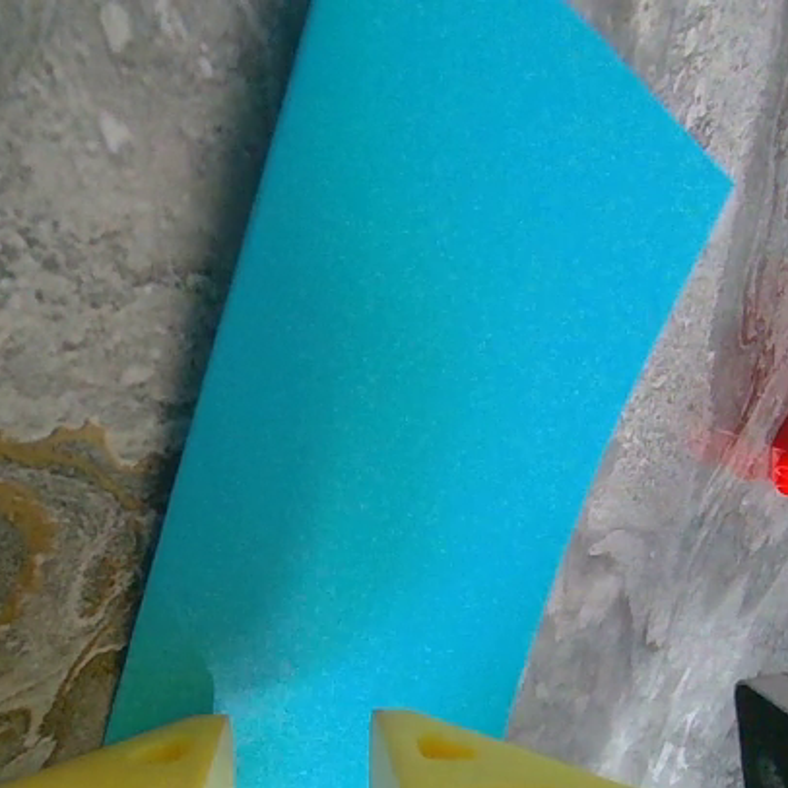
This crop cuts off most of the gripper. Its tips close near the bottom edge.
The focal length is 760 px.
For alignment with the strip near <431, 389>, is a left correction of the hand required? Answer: No.
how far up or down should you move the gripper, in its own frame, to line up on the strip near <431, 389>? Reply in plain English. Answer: The up/down offset of the strip near <431, 389> from the tool axis, in the gripper's frame, is 1.6 in up.
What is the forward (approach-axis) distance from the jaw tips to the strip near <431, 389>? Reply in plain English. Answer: The axial distance from the jaws to the strip near <431, 389> is 0.7 in.
